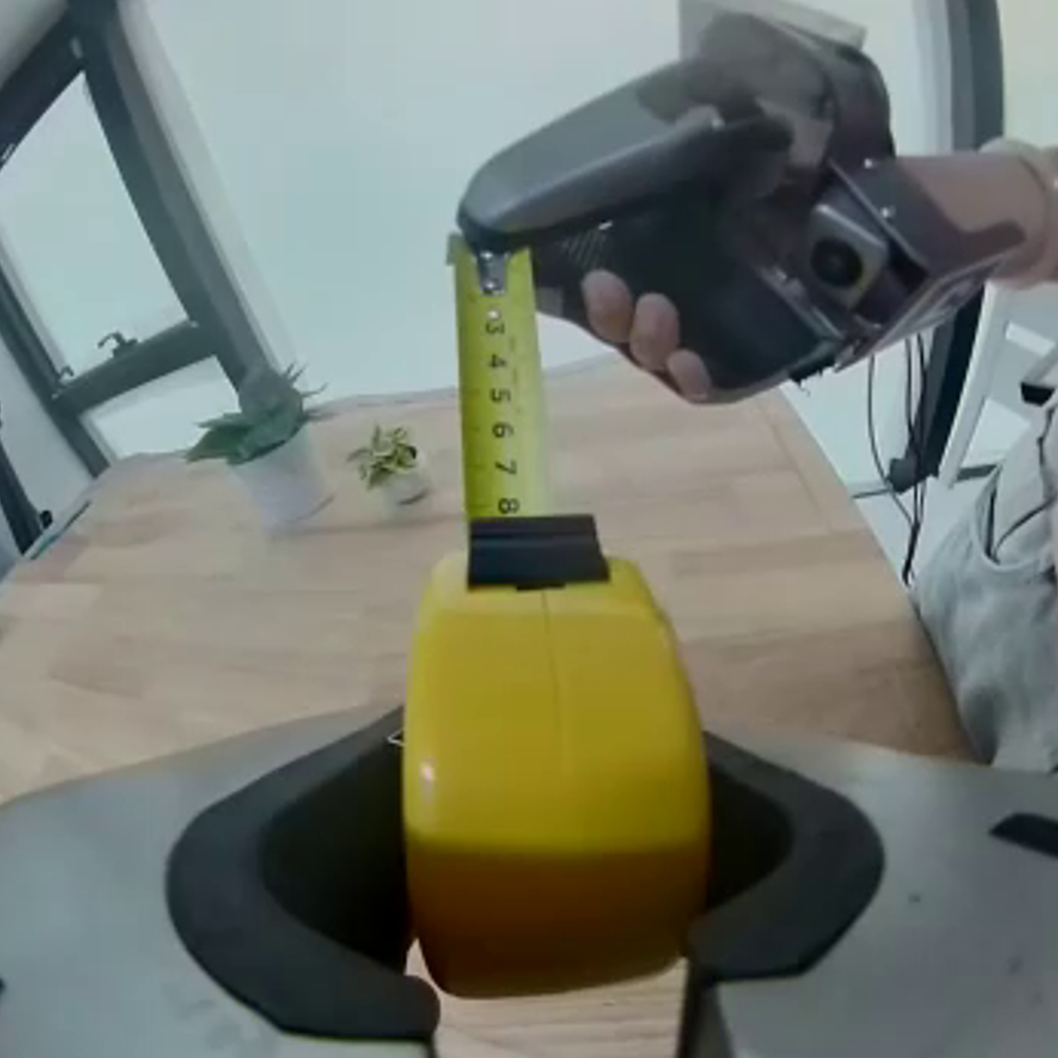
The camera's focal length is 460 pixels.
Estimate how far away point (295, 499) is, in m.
0.493
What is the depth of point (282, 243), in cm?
92.8
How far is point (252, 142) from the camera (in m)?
0.784
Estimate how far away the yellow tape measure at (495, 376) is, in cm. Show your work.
Actual size ≈ 2.1 cm
Edge pixels: (461, 379), (540, 374)
Size in the image = √((540 - 461)² + (379 - 374)²) = 79 px
Distance = focal length · actual size / size in the image = 460 · 2.1 / 79 = 12.2 cm
